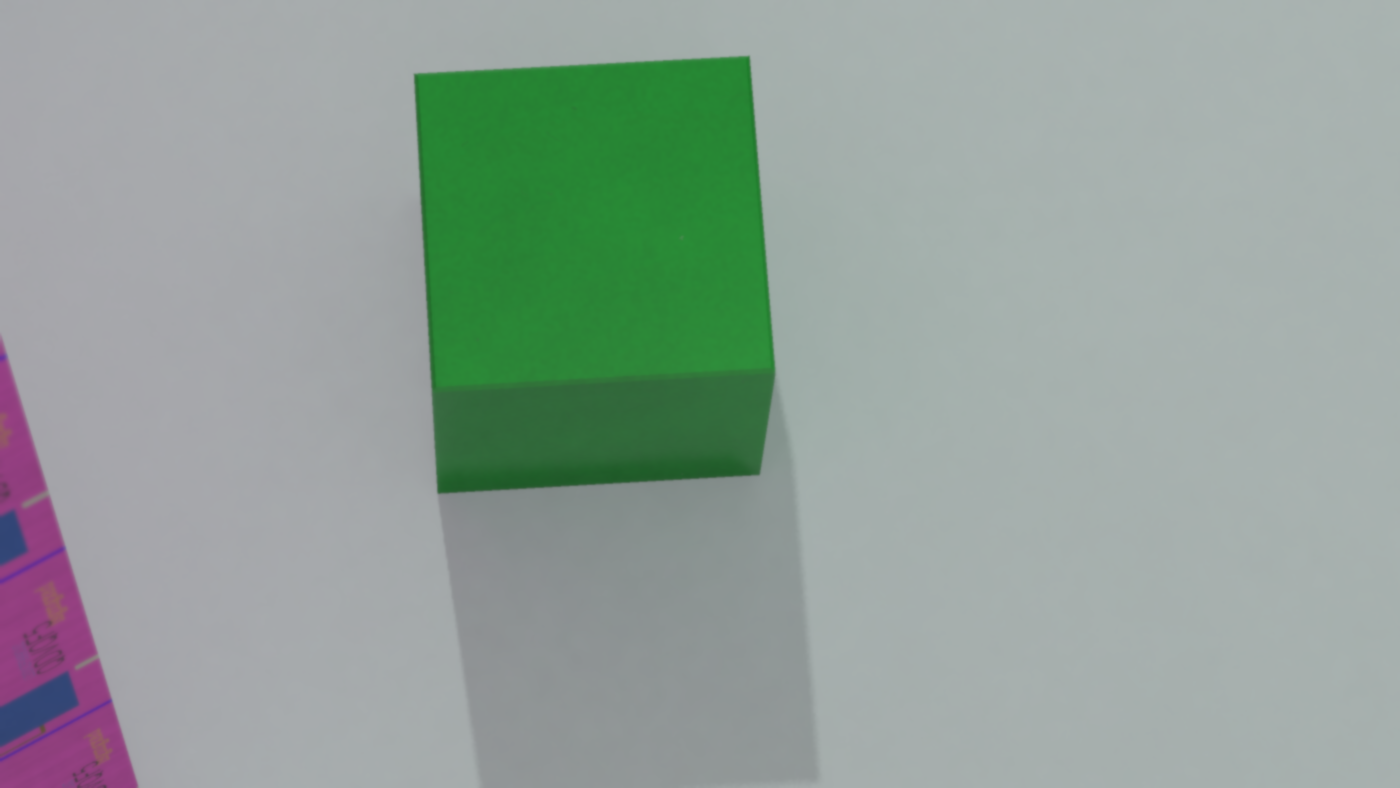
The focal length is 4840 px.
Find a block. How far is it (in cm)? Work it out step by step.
Position in the image: (594, 273)
Opposite edges: (425, 283), (766, 264)
Apparent size = sqrt((766 - 425)^2 + (283 - 264)^2) = 342 px
Actual size ≈ 4.1 cm
Distance = focal length * actual size / apparent size = 4840 * 4.1 / 342 = 58.0 cm
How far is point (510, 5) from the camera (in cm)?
63.8
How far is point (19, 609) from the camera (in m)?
0.487
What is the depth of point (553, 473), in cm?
61.0
